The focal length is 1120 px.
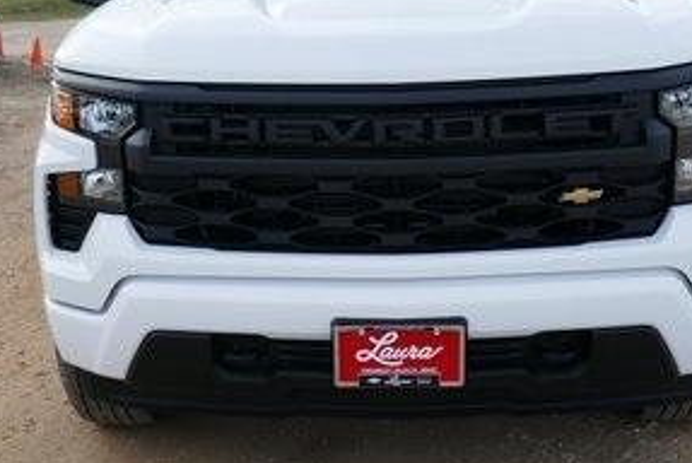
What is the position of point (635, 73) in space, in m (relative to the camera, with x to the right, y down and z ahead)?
(0.70, -0.38, 2.70)

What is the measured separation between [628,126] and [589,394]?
2.20ft

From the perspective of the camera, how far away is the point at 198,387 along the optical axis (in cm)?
284

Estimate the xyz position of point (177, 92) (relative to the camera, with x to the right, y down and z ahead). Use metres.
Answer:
(-0.41, -0.34, 2.72)

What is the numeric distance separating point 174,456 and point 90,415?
1.01ft

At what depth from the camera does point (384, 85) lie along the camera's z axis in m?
2.64

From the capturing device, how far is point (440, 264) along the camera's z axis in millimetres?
2705

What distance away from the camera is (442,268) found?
8.87 feet

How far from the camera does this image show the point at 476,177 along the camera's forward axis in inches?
106

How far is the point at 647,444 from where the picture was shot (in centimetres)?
351

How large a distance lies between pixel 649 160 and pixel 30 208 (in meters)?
5.11

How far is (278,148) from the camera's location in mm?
2712

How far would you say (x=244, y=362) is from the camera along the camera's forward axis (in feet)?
9.23

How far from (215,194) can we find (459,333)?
0.69 meters

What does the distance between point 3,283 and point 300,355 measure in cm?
294

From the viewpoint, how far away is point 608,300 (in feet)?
8.81

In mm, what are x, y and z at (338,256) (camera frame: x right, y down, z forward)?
(-18, 61, 2734)

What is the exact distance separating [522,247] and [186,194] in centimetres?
84
